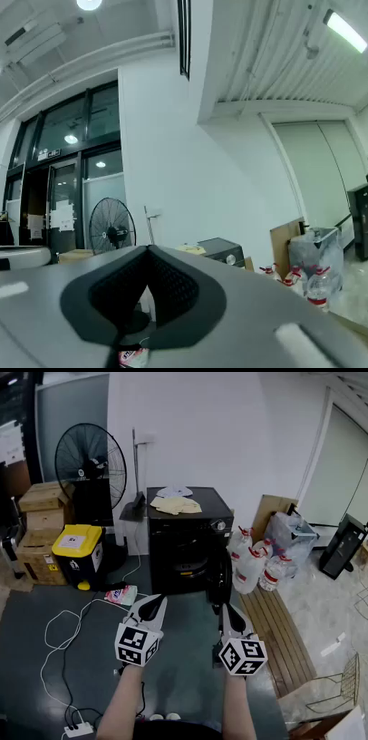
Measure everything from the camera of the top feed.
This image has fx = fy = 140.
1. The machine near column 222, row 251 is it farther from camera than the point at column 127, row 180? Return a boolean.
False
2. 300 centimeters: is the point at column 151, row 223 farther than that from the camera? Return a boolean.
False
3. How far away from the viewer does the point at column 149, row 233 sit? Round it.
Around 150 centimeters.
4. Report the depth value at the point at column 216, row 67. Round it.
That's 115 centimeters.
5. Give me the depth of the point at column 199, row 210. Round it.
It's roughly 163 centimeters from the lens.
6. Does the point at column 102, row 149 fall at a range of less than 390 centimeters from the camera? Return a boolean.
True
